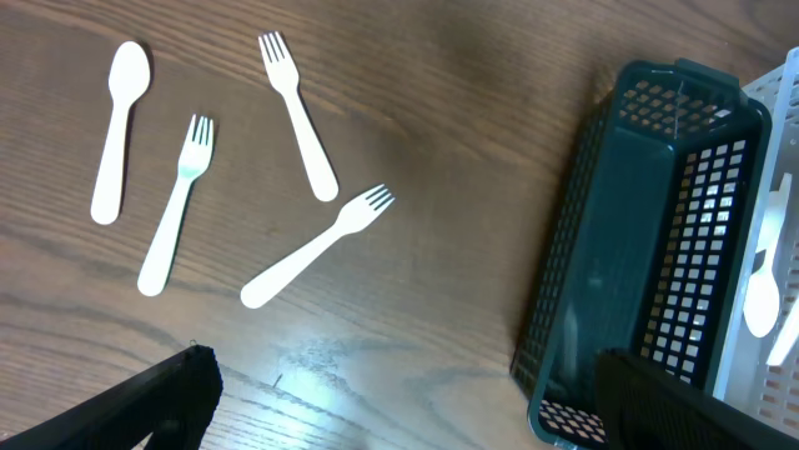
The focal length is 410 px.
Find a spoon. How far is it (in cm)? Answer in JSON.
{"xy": [129, 76], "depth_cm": 35.9}
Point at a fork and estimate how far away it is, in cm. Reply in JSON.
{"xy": [358, 213], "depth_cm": 36.5}
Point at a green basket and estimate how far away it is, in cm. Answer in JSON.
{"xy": [639, 266], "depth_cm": 38.4}
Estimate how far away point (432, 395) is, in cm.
36.1
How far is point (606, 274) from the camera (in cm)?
38.1
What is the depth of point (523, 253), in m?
0.38
